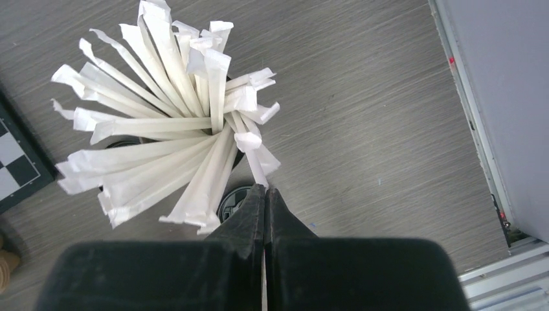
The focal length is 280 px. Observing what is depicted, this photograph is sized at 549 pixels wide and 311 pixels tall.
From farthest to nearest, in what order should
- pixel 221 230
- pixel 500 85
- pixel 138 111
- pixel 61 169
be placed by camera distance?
pixel 500 85
pixel 138 111
pixel 61 169
pixel 221 230

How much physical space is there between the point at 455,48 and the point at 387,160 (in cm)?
18.3

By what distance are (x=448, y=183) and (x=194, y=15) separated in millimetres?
427

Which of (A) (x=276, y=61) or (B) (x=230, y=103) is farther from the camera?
(A) (x=276, y=61)

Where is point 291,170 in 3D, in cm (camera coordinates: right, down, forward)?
(2.9, 1.6, 40.2)

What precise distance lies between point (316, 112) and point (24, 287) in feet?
1.73

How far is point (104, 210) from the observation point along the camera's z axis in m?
0.18

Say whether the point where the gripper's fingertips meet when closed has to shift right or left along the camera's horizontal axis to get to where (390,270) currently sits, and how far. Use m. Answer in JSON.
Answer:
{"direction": "right", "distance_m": 0.017}

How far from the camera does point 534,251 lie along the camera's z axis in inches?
16.16

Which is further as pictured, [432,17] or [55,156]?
[55,156]

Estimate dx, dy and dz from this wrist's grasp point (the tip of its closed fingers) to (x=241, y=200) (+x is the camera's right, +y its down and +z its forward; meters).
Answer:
(-0.038, 0.039, 0.238)

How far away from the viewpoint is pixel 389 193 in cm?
40.4

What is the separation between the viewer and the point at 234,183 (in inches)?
15.96

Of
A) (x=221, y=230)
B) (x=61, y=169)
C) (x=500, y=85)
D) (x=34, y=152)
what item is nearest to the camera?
(x=221, y=230)

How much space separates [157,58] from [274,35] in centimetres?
21.7

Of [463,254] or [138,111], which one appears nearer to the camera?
[138,111]

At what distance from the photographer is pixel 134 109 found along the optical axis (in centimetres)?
22.4

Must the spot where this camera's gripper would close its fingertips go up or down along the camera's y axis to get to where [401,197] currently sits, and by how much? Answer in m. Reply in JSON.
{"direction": "down", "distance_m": 0.037}

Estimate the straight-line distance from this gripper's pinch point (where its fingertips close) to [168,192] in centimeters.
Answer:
10.2

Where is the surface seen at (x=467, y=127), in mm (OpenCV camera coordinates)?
(274, -44, 388)

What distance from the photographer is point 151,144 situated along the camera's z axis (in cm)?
23.2

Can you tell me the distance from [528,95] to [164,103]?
40.8 centimetres

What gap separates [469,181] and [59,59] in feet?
1.99

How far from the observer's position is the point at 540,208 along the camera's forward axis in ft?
1.29

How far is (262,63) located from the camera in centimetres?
38.3

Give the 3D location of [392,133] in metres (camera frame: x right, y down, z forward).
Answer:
(0.171, -0.036, 0.392)

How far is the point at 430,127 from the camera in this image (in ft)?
1.28
